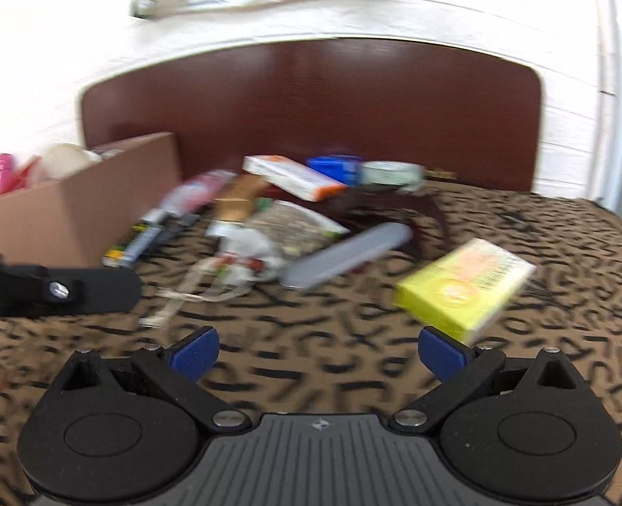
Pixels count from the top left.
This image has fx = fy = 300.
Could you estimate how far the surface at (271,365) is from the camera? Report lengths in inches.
7.5in

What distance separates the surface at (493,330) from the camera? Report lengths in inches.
7.8in

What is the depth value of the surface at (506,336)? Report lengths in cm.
19.0cm

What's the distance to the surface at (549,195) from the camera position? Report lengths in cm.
48.5cm

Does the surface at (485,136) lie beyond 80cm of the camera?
no

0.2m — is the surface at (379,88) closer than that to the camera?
no

